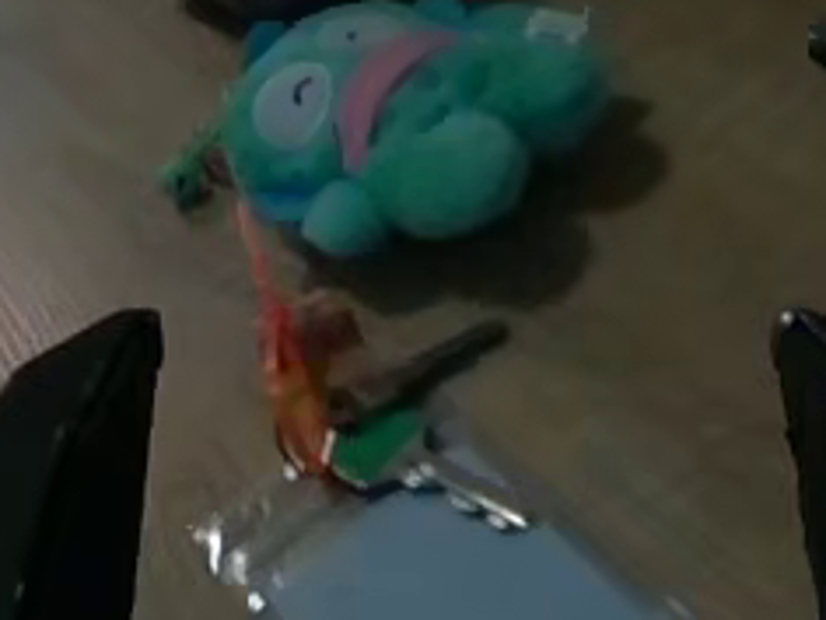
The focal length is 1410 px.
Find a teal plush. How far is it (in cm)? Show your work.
Pixel: (379, 120)
Opposite edges: (226, 152), (608, 84)
Size in the image = sqrt((608 - 226)^2 + (152 - 84)^2) = 388 px
True size ≈ 10.2 cm
Depth = focal length * true size / size in the image = 1410 * 10.2 / 388 = 37.1 cm
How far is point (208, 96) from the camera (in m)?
0.453
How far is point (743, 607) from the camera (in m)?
0.254
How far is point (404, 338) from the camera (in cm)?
34.1
